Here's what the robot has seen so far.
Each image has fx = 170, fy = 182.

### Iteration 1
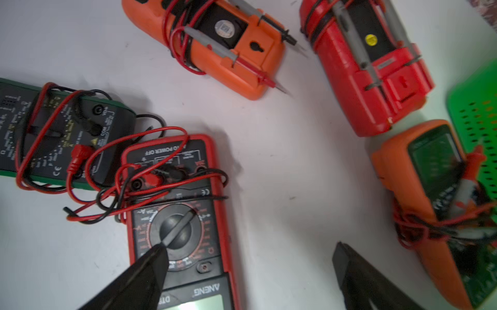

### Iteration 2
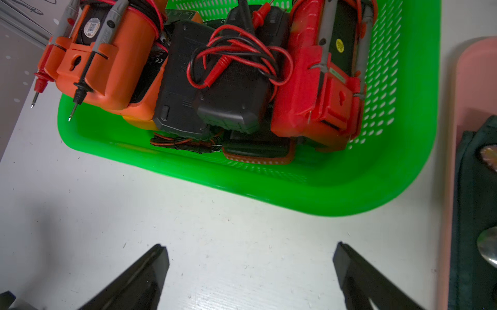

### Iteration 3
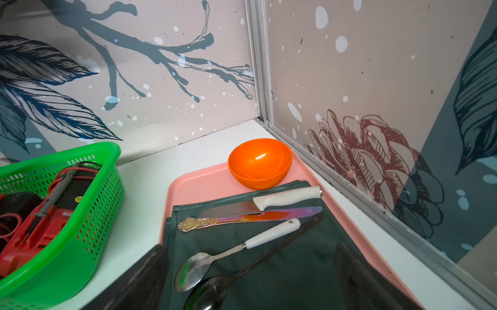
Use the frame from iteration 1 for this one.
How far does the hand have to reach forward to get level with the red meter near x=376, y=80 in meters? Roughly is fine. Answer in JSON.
{"value_m": 0.12}
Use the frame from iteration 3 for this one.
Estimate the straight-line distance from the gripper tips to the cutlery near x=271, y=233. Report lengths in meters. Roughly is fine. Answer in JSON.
{"value_m": 0.16}
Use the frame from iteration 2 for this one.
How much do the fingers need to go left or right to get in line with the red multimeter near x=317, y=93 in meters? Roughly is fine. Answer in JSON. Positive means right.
{"right_m": 0.05}
